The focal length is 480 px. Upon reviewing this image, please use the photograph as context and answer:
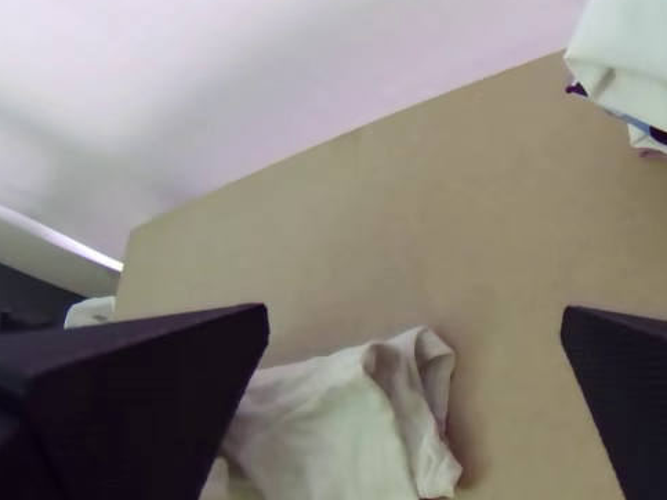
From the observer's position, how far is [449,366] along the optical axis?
345mm

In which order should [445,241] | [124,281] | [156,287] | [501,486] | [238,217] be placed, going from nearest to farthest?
1. [501,486]
2. [445,241]
3. [238,217]
4. [156,287]
5. [124,281]

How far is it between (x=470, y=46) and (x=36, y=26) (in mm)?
528

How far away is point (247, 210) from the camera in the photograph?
0.614 meters

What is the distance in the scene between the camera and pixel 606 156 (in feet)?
0.988

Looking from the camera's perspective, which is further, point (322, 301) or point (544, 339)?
point (322, 301)

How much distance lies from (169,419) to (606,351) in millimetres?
81

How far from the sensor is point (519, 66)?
1.250 feet

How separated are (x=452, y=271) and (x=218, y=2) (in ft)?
1.155

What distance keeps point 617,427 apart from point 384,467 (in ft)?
0.963

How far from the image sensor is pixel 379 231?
1.443 ft

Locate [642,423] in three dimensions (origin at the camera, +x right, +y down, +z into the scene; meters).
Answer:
(0.051, 0.032, 0.066)

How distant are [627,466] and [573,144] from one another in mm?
310

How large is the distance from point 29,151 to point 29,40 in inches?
12.55

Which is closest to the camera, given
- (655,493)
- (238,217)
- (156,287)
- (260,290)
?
(655,493)

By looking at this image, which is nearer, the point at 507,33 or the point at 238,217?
the point at 507,33

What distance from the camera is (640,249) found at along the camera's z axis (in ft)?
0.875

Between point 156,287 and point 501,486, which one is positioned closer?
point 501,486

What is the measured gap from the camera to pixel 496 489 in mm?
287

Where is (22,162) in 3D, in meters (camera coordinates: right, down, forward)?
(-0.622, -0.147, 0.779)

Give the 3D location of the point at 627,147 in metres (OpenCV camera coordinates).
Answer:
(0.211, -0.072, 0.290)

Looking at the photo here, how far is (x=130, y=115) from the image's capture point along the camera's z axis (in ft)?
2.063

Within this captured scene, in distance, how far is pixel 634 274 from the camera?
0.265 metres
